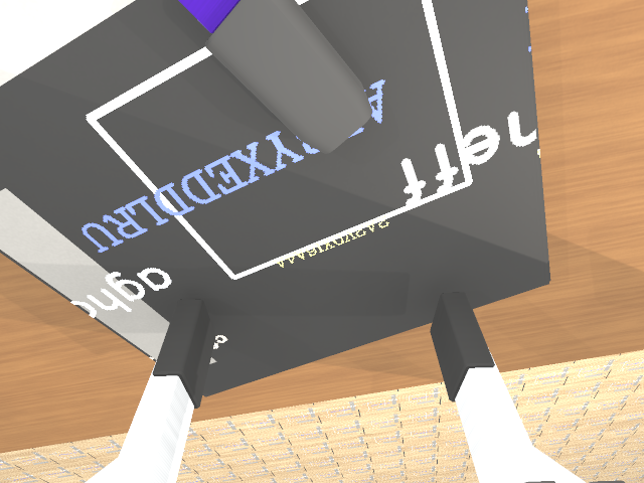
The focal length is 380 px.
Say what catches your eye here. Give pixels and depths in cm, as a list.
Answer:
- plug (286, 66): 7.2 cm
- book (253, 206): 10.2 cm

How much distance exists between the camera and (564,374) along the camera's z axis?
1474 mm

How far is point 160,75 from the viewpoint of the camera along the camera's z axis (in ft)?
0.259

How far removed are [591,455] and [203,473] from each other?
2079 millimetres

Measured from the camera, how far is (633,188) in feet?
0.446

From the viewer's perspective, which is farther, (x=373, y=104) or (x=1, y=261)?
(x=1, y=261)

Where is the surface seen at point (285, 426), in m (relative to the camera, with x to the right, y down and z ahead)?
(-0.155, 0.777, 1.579)

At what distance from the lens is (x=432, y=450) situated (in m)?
1.862

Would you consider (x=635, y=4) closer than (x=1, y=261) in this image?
Yes

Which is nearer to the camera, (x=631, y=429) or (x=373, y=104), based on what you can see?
(x=373, y=104)

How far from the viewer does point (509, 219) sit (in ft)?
0.365

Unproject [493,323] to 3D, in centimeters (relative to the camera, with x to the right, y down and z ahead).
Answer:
(8.3, 4.0, 18.2)

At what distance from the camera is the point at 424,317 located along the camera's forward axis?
0.453 ft

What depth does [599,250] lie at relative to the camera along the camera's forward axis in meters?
0.155

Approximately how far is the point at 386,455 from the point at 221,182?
2.095m

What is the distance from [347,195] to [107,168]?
0.198ft

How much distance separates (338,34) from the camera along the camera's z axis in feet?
0.251

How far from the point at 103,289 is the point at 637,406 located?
230.9 cm
